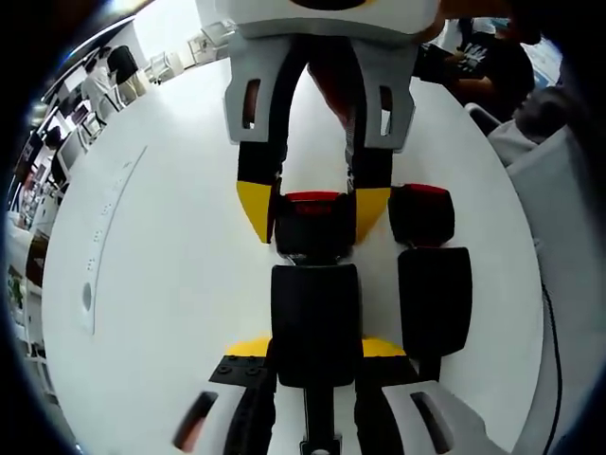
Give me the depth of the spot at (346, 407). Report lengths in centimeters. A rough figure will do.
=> It's roughly 10 cm from the lens.
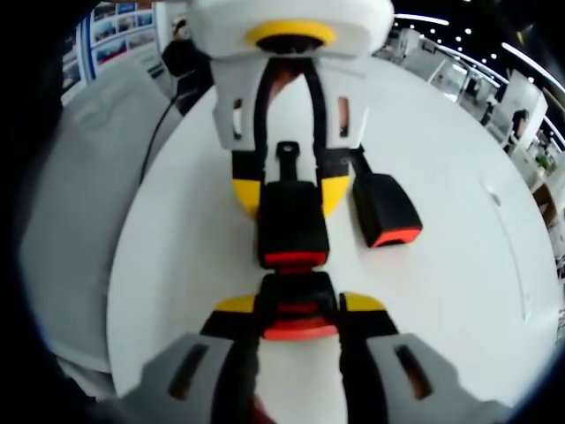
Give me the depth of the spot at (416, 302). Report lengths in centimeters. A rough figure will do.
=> It's roughly 13 cm from the lens.
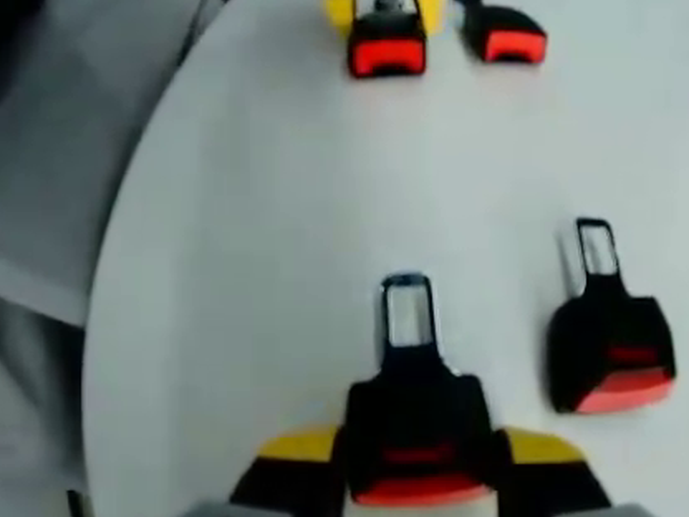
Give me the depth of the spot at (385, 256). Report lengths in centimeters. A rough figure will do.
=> It's roughly 16 cm from the lens.
